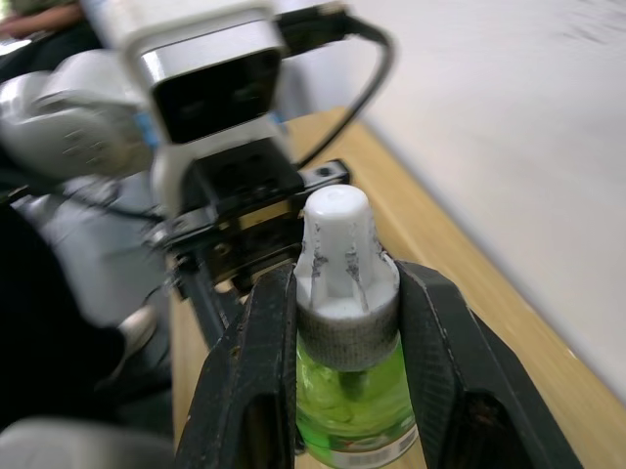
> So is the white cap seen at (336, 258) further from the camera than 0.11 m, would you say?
No
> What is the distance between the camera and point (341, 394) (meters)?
0.096 m
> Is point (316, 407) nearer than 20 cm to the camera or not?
Yes
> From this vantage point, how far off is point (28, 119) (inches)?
7.5 in
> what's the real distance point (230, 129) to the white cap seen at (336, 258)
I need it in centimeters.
7.2 cm
